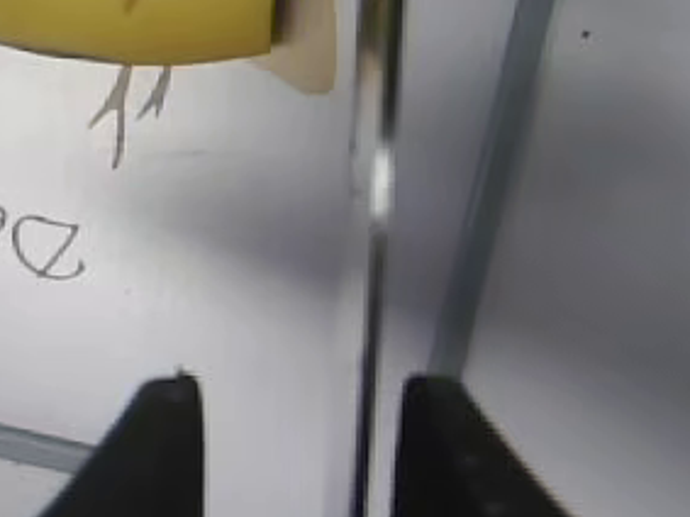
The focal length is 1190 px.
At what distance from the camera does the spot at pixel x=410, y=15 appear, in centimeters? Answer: It's 26.3 centimeters away.
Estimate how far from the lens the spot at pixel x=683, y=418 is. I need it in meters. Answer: 0.291 meters from the camera.
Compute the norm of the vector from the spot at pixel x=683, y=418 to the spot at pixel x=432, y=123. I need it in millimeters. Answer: Straight line: 92 millimeters.
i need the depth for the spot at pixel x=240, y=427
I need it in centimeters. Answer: Approximately 28.0 centimeters.
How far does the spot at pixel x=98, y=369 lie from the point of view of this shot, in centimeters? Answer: Estimated at 27.6 centimeters.
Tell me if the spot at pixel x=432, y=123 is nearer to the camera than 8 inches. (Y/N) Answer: N.
